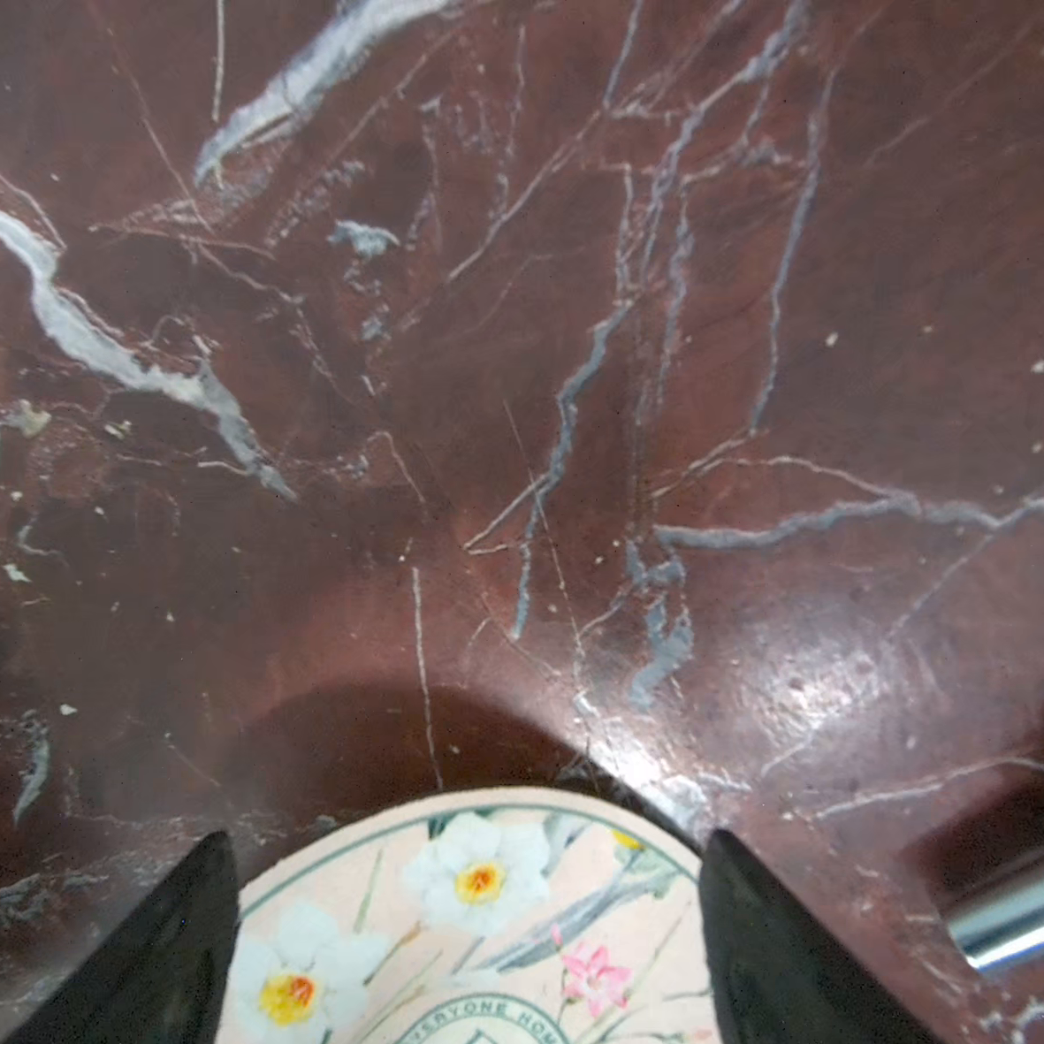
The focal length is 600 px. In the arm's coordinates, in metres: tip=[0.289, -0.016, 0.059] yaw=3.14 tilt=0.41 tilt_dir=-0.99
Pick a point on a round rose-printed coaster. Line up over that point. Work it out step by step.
Round rose-printed coaster: at (487, 925)
Where the gripper would land: (515, 720)
Gap right in the image ≈ -0.004 m
Gap up in the image ≈ -0.042 m
Image right, in the arm's axes = (cos(yaw), sin(yaw)) = (cos(3.14), sin(3.14)) = (-1.000, 0.002)
Image up, in the arm's axes = (-sin(yaw), cos(yaw)) = (-0.002, -1.000)
Move = gap right × image right + gap up × image up = -0.004 × (-1.000, 0.002) + (-0.042) × (-0.002, -1.000) = (0.004, 0.042) m
Target = tip + move = (0.289, -0.016) + (0.004, 0.042) = (0.293, 0.026) m
Distance to move = √(0.004² + 0.042²) = 0.042 m
Lined up before the move (within 0.02 m)? 0.042 ≥ 0.02, so no
